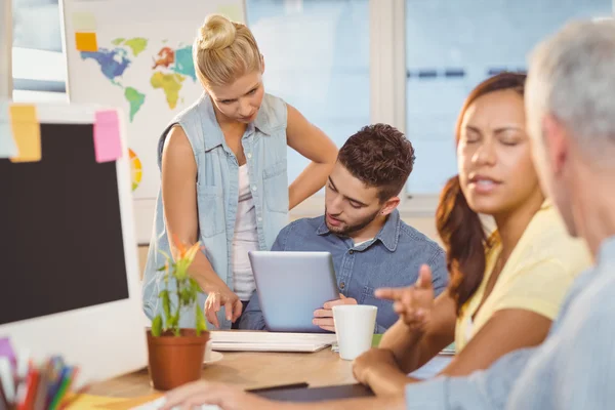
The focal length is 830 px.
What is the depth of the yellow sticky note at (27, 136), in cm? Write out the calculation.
Endpoints: (24, 103), (26, 162)
Physical span ≈ 8.6 cm
Span in pixels = √((26 - 24)² + (162 - 103)²) = 59 px
Distance = focal length × physical span / span in pixels = 830 × 8.6 / 59 = 121.0 cm
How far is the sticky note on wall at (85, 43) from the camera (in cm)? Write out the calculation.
Endpoints: (75, 41), (97, 41)
Physical span ≈ 10.2 cm
Span in pixels = 97 - 75 = 22 px
Distance = focal length × physical span / span in pixels = 830 × 10.2 / 22 = 384.8 cm
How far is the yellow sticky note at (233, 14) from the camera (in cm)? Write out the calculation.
Endpoints: (216, 12), (244, 12)
Physical span ≈ 12.7 cm
Span in pixels = 244 - 216 = 28 px
Distance = focal length × physical span / span in pixels = 830 × 12.7 / 28 = 376.5 cm
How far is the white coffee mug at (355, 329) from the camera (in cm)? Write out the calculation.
Endpoints: (352, 304), (352, 360)
Physical span ≈ 11.4 cm
Span in pixels = 360 - 304 = 56 px
Distance = focal length × physical span / span in pixels = 830 × 11.4 / 56 = 169.0 cm
